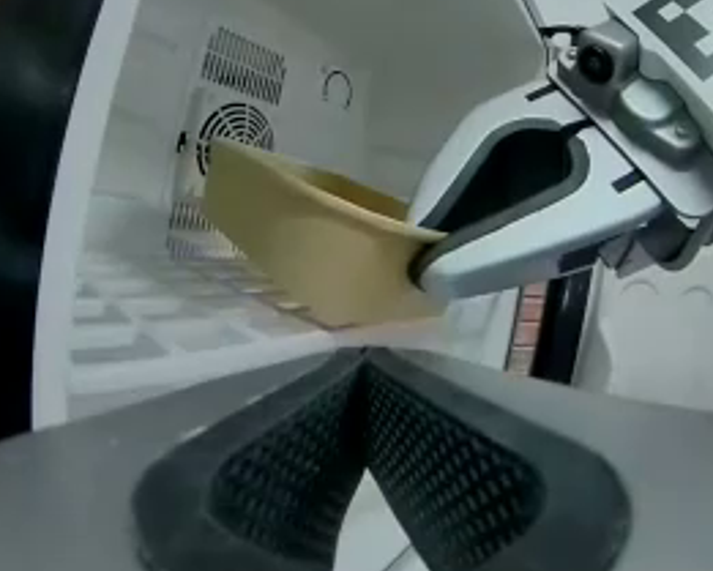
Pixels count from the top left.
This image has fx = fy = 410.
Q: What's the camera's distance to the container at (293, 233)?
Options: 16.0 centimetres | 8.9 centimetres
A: 16.0 centimetres
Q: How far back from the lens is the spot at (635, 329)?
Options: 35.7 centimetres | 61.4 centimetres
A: 35.7 centimetres
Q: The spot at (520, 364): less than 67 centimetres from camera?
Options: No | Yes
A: Yes
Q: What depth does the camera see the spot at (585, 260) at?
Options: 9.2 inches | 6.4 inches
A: 6.4 inches
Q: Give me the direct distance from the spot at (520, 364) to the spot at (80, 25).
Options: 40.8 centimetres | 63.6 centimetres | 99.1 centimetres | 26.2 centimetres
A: 40.8 centimetres
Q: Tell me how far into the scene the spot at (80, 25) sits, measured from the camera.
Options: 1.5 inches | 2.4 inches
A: 2.4 inches
